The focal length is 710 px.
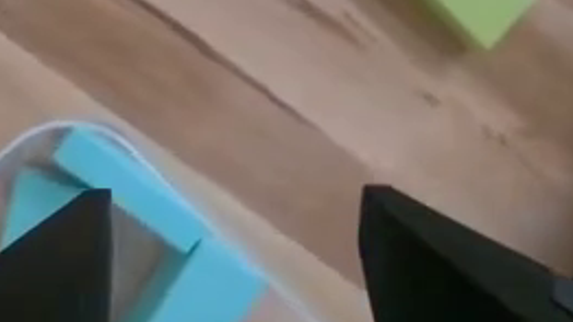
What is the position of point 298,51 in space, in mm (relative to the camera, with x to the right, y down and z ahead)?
(4, -44, 289)

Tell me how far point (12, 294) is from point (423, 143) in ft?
0.845

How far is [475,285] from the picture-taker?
0.077m

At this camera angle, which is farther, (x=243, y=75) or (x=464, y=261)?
(x=243, y=75)

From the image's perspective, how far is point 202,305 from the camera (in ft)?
0.860

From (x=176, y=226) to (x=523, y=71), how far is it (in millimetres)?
163

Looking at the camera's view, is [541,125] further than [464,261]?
Yes

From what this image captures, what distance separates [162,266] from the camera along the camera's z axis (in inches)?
10.66

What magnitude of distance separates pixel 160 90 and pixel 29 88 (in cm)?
5.1

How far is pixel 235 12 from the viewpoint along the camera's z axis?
27.8cm

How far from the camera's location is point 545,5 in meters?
0.312

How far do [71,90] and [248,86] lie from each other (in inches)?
2.78

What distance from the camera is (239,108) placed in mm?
288

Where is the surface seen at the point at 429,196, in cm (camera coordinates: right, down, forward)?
(5.9, 1.4, 31.8)

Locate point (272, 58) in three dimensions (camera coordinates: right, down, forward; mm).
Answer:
(-6, -42, 286)

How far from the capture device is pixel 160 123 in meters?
0.281

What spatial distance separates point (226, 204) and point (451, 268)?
21.8cm

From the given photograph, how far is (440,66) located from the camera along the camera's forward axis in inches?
12.05

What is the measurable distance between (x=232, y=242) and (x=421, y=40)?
114 millimetres

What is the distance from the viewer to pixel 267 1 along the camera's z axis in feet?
0.921
